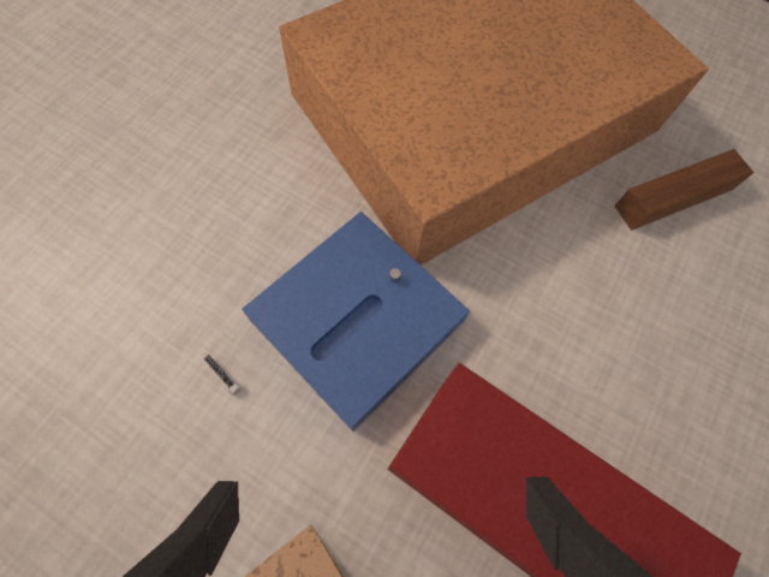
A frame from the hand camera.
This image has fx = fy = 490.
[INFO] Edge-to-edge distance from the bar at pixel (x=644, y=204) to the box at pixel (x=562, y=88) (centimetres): 2.8
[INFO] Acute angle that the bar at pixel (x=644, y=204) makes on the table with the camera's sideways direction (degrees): 23
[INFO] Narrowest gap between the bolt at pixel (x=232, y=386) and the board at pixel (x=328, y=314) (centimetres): 2.5
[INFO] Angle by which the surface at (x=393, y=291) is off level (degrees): 0
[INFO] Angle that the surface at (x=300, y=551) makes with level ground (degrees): 19
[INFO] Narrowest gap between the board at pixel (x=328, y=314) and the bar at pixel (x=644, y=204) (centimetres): 12.3
